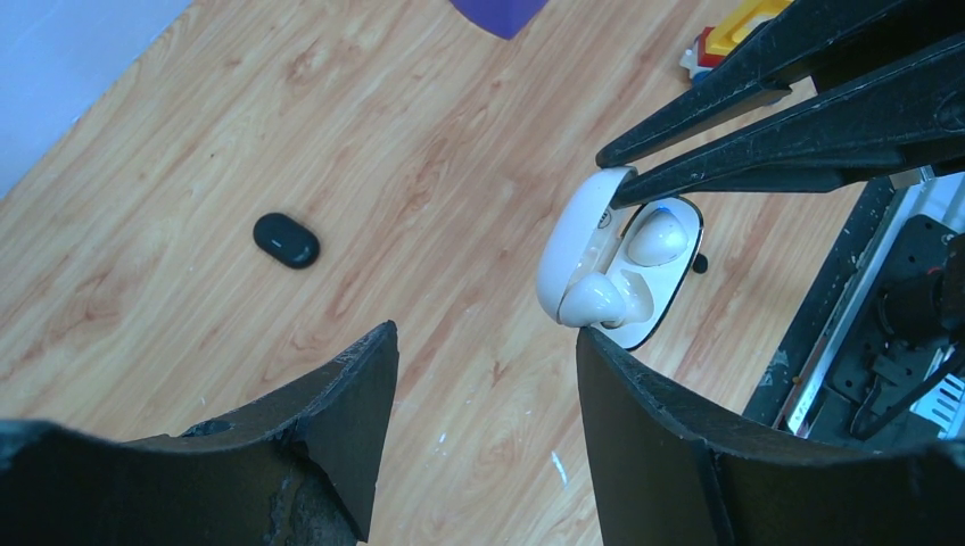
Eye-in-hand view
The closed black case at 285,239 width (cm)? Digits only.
3.8

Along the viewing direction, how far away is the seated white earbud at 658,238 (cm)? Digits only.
14.5

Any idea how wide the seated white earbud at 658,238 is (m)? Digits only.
0.017

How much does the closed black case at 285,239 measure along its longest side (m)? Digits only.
0.066

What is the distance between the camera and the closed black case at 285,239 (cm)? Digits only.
45.0

